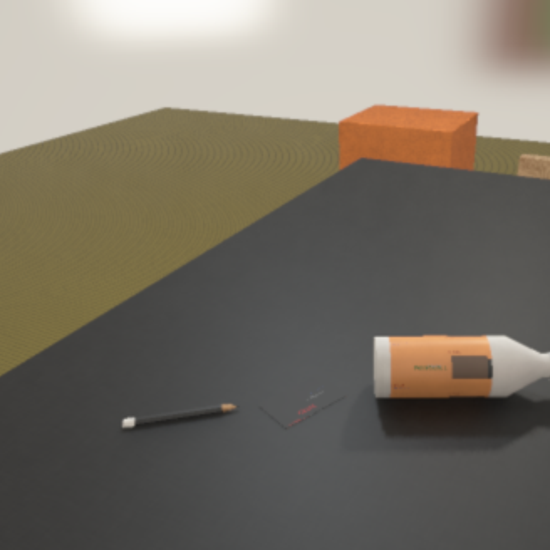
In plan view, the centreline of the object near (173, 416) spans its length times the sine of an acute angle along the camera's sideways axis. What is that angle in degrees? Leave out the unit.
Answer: 85
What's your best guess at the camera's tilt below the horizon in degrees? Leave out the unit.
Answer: 26
